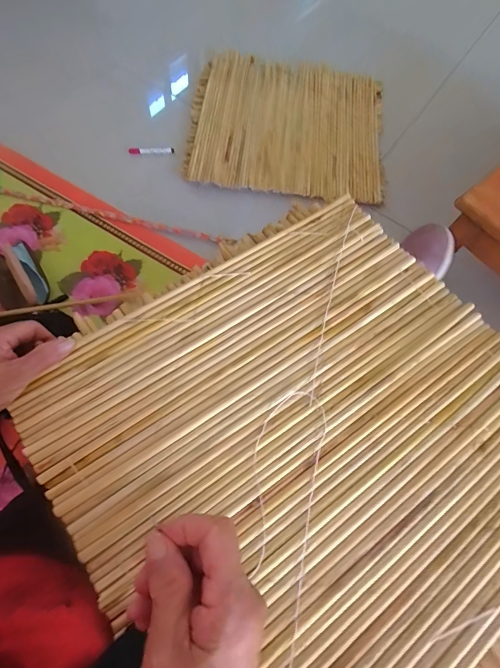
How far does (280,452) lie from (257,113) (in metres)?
0.96

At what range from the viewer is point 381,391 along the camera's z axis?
370 millimetres

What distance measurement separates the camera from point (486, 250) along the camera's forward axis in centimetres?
65.8

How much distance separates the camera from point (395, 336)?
401mm

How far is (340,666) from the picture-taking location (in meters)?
0.27

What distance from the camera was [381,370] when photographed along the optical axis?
38.1cm

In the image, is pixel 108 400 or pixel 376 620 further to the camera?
pixel 108 400

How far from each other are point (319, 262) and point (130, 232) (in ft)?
1.85

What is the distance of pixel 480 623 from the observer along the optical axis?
0.28 meters

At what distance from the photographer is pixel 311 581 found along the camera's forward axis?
0.29m

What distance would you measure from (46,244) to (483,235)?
88.1 cm

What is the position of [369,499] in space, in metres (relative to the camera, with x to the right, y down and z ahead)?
(0.105, 0.146, 0.324)

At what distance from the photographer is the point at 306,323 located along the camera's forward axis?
0.41m

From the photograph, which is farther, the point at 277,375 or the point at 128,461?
the point at 277,375

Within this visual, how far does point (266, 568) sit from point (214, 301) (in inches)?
10.33

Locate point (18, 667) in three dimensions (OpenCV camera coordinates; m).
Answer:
(-0.157, 0.226, 0.249)

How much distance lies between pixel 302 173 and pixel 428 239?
1.176ft

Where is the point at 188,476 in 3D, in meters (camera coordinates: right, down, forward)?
(-0.056, 0.128, 0.330)

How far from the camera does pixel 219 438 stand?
34.7 cm

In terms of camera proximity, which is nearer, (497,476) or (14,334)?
(497,476)

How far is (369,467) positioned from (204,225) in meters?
0.75

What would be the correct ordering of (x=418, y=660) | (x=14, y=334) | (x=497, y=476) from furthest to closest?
1. (x=14, y=334)
2. (x=497, y=476)
3. (x=418, y=660)

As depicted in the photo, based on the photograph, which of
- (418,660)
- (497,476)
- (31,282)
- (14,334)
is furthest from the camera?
(31,282)
